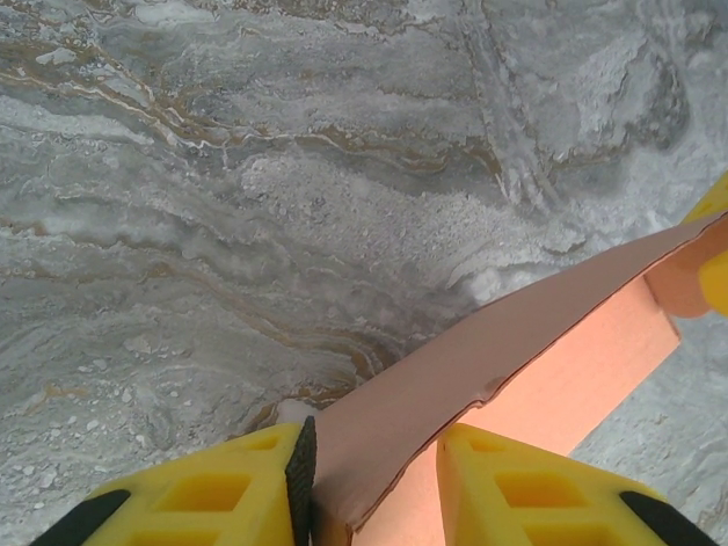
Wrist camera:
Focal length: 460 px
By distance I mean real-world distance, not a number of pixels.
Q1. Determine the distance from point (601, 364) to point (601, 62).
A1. 31.9 cm

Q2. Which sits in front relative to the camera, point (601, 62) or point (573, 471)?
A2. point (573, 471)

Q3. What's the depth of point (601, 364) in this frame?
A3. 15.5 cm

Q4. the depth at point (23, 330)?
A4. 18.1 cm

